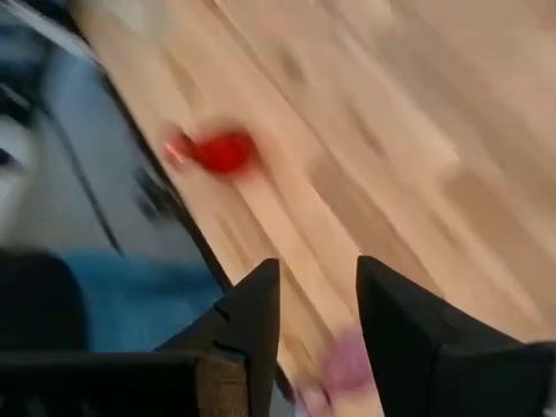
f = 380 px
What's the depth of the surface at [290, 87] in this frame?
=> 421 mm
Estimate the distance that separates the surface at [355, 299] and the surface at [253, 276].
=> 326 mm
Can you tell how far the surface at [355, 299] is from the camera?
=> 395 mm
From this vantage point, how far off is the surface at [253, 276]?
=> 91 mm
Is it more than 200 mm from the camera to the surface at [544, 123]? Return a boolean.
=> true
